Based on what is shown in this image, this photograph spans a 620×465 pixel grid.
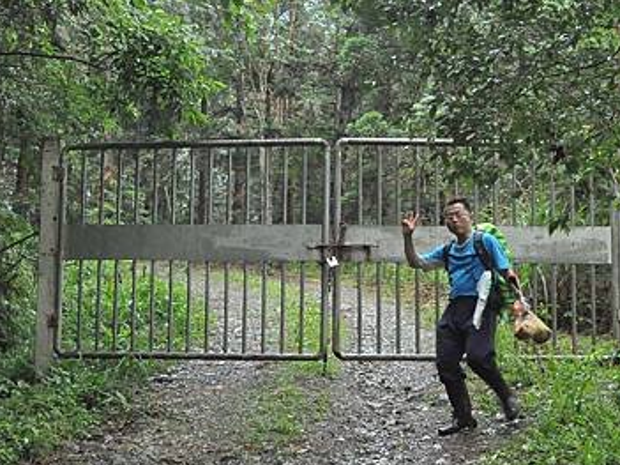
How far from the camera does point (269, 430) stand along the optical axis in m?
6.97

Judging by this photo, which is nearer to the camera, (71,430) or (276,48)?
(71,430)

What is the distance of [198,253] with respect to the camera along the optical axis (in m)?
8.23

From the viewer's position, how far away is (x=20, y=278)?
32.9 feet

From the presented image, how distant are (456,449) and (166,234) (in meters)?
3.37

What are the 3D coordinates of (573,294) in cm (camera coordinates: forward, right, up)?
(806, 235, -55)

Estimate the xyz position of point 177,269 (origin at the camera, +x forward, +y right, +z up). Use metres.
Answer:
(17.03, -2.52, -0.71)

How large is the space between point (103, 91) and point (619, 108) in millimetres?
6233

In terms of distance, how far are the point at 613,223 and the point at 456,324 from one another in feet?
7.32

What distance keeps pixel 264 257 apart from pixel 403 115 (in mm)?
2941

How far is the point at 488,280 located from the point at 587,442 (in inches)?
62.3

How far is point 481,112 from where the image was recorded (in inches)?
191

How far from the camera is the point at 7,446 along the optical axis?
6094 mm

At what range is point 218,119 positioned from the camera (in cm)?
2779

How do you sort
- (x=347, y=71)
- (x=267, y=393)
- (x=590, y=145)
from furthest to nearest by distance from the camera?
1. (x=347, y=71)
2. (x=267, y=393)
3. (x=590, y=145)

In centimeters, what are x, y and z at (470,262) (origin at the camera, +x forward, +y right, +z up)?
(684, 122, -23)

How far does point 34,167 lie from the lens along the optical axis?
34.3 feet

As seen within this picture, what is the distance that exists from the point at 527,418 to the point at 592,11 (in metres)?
3.24

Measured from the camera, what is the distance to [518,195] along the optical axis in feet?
17.9

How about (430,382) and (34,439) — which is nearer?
(34,439)

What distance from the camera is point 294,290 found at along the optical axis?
17.0 m

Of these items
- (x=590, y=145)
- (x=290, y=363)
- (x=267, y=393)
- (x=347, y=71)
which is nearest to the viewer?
(x=590, y=145)

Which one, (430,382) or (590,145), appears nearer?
(590,145)
